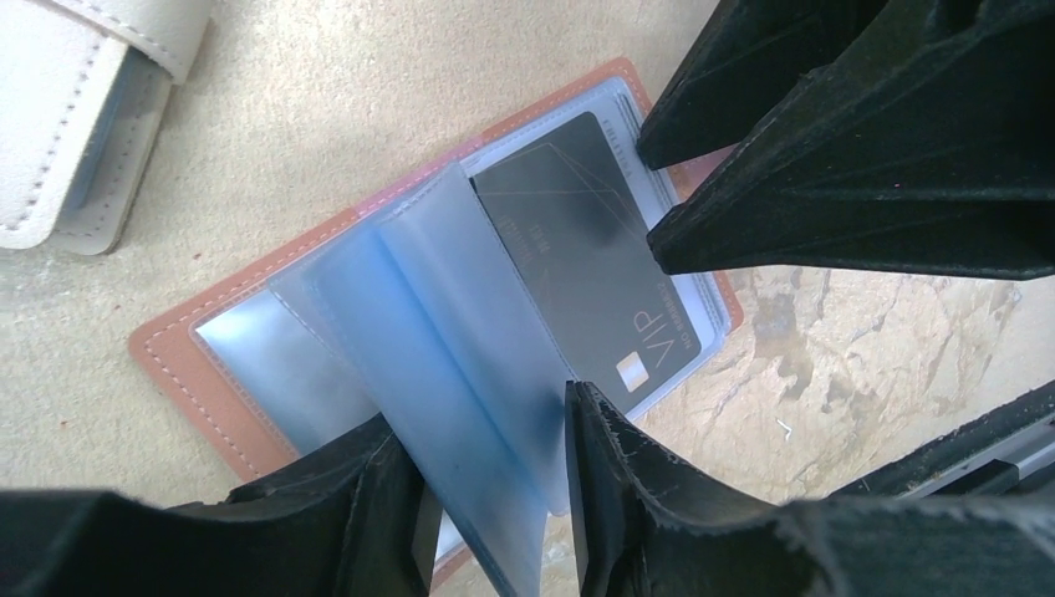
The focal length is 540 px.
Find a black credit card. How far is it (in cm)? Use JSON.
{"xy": [555, 192], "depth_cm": 15.1}
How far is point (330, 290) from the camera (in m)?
0.096
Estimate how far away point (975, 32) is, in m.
0.071
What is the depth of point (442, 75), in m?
0.150
